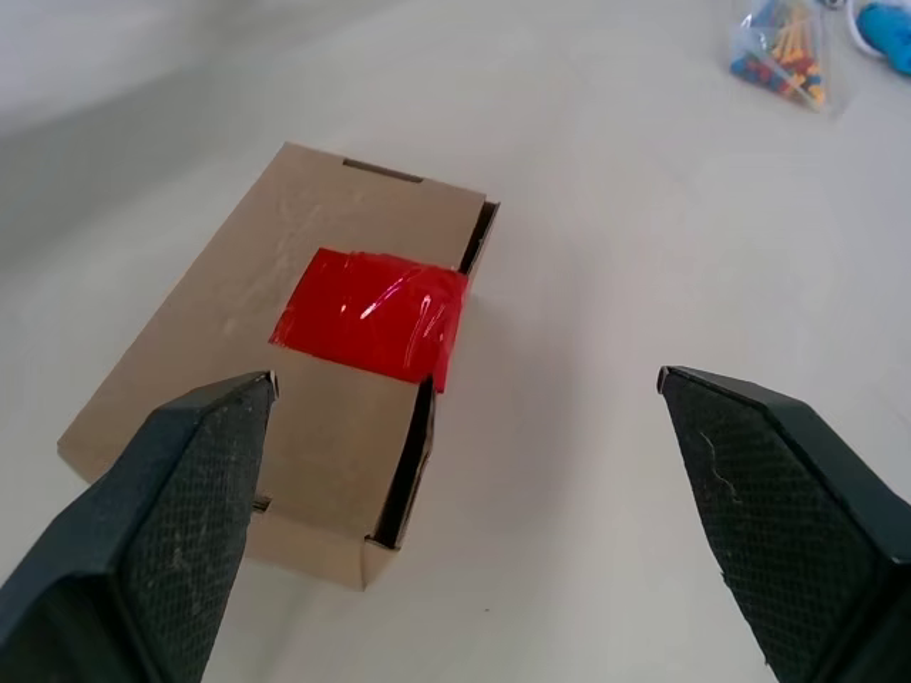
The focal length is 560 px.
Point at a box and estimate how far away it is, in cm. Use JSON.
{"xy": [349, 437], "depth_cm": 16.3}
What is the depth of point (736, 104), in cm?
41.1
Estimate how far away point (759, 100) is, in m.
0.42
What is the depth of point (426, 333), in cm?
18.6
